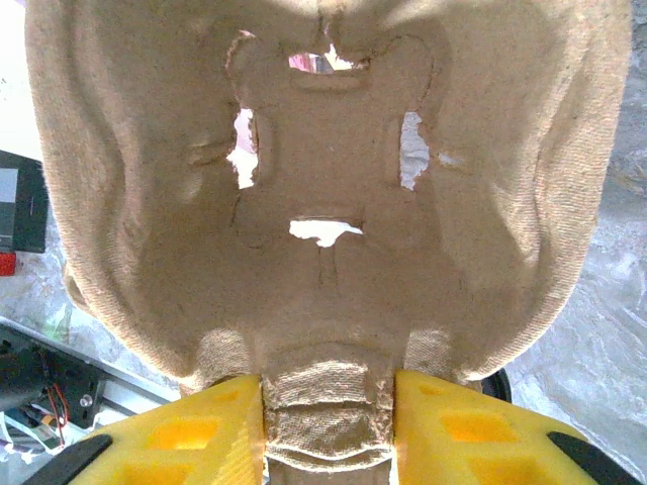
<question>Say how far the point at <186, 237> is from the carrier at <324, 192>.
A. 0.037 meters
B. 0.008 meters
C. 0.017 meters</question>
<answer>A. 0.037 meters</answer>
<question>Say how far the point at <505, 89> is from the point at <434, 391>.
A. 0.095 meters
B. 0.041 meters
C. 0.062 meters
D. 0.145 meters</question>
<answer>C. 0.062 meters</answer>
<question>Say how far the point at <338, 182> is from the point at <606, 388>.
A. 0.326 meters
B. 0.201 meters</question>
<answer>A. 0.326 meters</answer>
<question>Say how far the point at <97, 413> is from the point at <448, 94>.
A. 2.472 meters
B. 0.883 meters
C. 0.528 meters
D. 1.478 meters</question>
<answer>C. 0.528 meters</answer>
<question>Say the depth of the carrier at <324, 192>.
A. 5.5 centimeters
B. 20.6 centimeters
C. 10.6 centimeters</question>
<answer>C. 10.6 centimeters</answer>
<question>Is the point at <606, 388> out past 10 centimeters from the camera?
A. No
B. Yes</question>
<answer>B. Yes</answer>
